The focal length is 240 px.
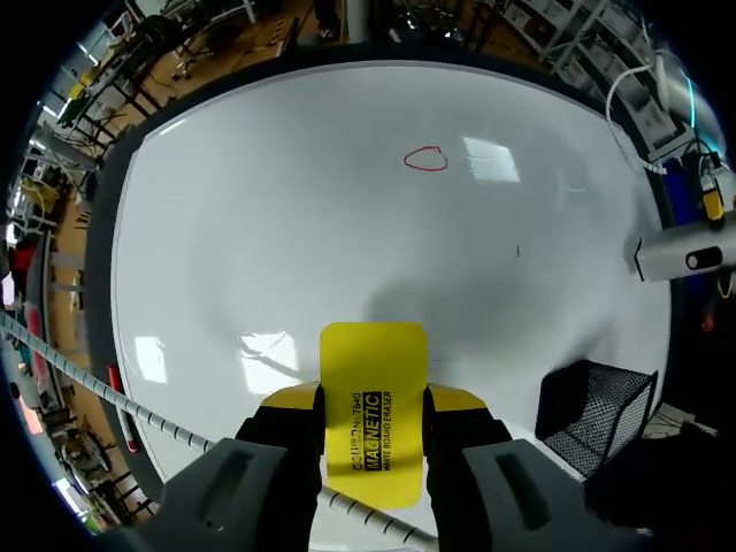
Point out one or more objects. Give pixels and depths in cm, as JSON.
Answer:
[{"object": "eraser", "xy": [370, 392], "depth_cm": 9.5}]

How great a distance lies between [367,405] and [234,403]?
146mm

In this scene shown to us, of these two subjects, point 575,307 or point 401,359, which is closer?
point 401,359

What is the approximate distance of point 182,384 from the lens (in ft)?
0.532

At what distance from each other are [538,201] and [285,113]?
0.258 metres

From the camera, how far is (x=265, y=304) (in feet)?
0.560

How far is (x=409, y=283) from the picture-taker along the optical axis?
174mm

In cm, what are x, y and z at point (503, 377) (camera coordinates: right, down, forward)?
(10.7, 8.0, 16.9)

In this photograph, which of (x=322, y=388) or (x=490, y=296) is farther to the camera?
(x=490, y=296)

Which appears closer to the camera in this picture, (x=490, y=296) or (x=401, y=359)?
(x=401, y=359)

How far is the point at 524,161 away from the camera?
0.185 m

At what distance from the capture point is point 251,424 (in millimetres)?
62

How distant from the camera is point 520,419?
0.544 ft

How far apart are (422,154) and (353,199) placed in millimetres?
72

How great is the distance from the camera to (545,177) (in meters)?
0.185

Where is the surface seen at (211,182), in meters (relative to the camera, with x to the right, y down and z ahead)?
(-0.154, -0.094, 0.178)

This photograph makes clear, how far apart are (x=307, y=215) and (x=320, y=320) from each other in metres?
0.079

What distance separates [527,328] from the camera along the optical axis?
17.3 cm
